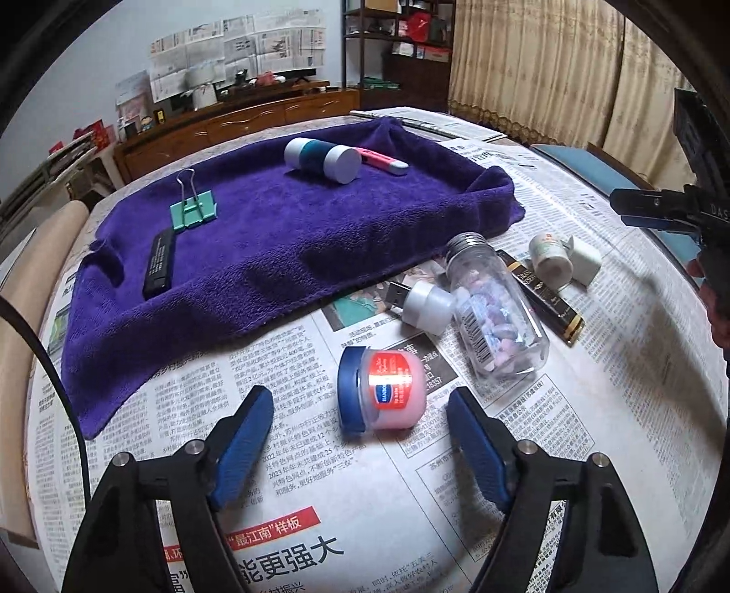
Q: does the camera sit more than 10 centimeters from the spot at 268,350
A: Yes.
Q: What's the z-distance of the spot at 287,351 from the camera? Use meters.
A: 0.135
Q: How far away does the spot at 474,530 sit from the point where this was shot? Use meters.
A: 0.083
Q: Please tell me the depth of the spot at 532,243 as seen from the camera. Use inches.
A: 6.7
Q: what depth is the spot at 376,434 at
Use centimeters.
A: 11.2
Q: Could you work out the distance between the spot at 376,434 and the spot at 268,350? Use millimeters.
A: 67
